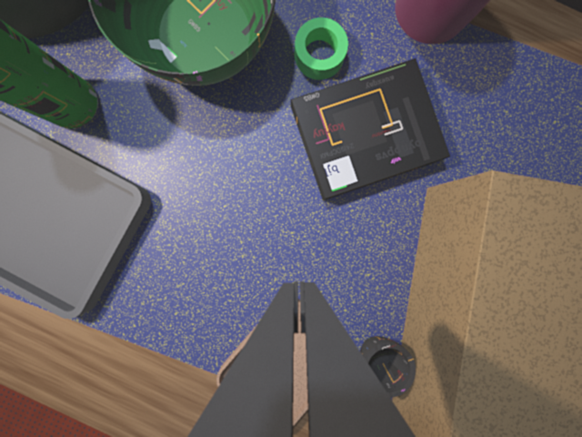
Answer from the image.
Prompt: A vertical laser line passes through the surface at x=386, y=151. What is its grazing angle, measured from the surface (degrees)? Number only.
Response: 90

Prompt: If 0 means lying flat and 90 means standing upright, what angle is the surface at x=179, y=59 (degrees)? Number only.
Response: 0

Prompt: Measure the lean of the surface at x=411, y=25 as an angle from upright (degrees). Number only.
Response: 4

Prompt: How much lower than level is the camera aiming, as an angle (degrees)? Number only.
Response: 89

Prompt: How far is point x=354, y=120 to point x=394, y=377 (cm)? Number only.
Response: 24.3

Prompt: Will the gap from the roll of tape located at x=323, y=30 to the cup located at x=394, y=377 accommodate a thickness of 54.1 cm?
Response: No

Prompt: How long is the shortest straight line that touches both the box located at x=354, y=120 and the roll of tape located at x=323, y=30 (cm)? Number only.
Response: 1.6

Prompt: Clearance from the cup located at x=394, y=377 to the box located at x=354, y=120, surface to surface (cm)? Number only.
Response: 13.7

